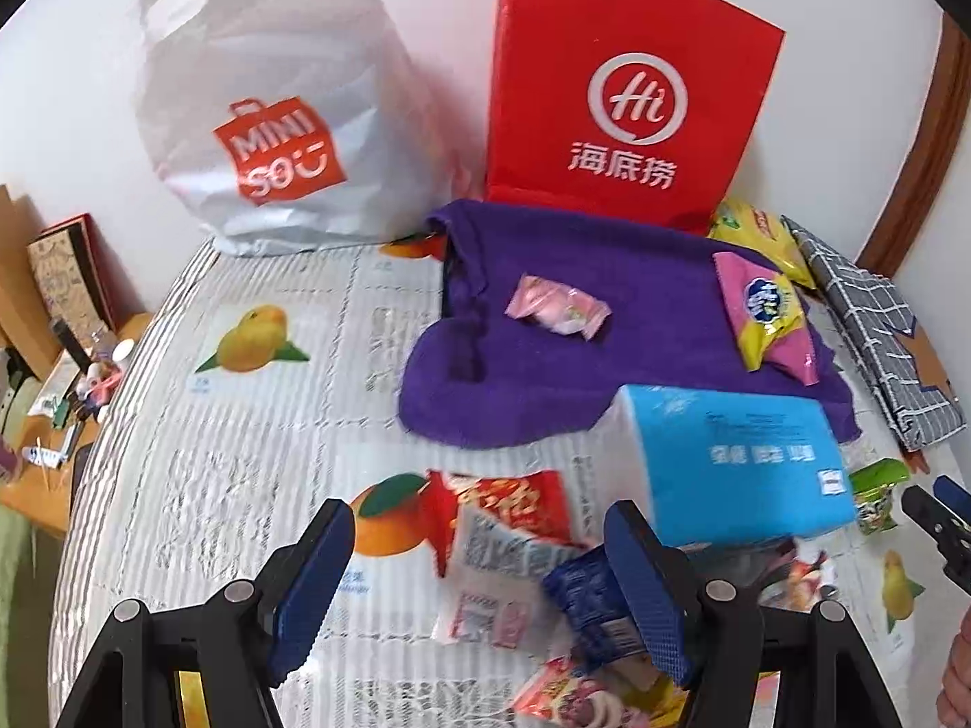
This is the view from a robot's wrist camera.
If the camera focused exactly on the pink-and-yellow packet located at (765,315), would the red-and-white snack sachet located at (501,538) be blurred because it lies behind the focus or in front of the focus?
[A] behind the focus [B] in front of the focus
[B]
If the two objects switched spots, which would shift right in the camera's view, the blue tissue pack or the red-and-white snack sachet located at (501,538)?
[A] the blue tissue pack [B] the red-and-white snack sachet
[B]
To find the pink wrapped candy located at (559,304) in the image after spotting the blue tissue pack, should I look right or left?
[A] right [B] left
[B]
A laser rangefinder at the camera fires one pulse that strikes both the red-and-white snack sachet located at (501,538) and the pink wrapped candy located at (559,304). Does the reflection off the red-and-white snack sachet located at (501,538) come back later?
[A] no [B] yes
[A]
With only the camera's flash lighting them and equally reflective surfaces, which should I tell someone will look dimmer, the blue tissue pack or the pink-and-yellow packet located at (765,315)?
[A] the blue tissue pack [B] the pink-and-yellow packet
[B]
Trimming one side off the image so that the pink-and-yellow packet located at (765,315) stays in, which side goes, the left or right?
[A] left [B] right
[A]
